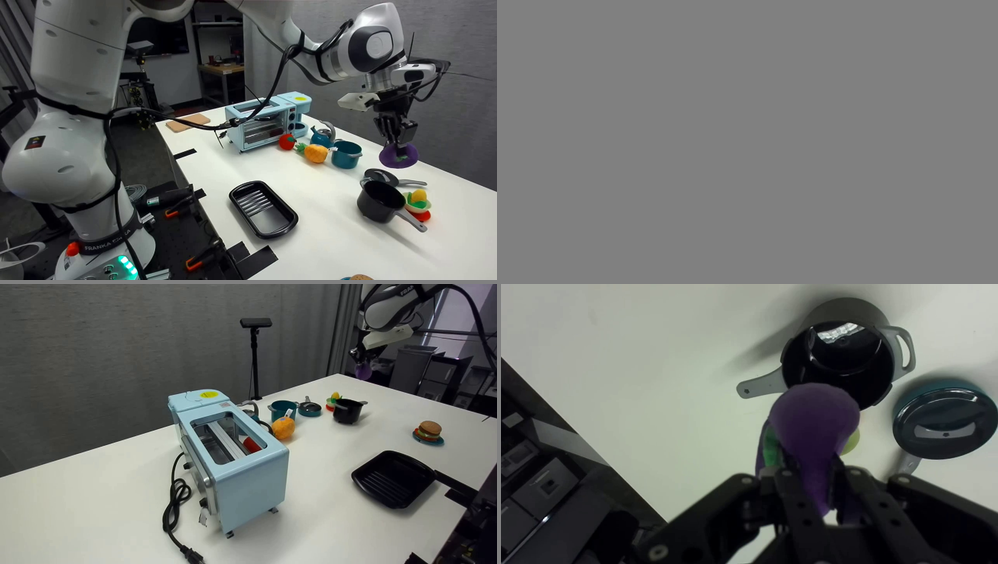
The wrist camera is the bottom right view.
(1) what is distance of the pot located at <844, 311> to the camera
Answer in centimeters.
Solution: 27.9 centimeters
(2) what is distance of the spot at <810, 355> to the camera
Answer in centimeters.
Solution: 35.5 centimeters
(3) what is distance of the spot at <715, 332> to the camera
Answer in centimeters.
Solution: 40.8 centimeters
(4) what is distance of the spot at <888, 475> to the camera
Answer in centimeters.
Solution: 46.1 centimeters
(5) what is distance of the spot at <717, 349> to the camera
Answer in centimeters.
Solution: 42.2 centimeters
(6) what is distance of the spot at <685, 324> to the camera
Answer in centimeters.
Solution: 41.2 centimeters
